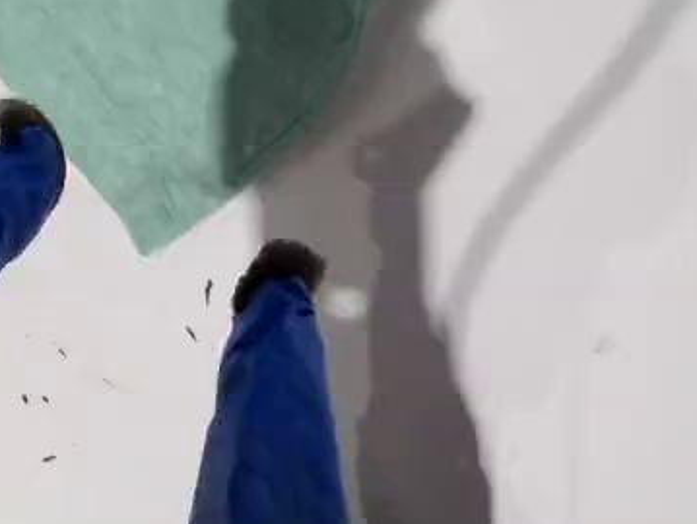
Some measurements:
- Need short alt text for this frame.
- Blue-covered gripper fingers near green cloth
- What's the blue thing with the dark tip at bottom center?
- It looks like one of the gripper's fingers, wrapped in a blue covering with a dark tip.
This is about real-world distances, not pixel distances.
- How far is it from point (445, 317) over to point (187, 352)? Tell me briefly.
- It comes to 8.0 centimeters.
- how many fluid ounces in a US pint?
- A US pint is 16 US fluid ounces.
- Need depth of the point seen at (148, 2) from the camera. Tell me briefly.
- I'd estimate 26.5 centimeters.
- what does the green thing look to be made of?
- Fabric, probably thin cloth
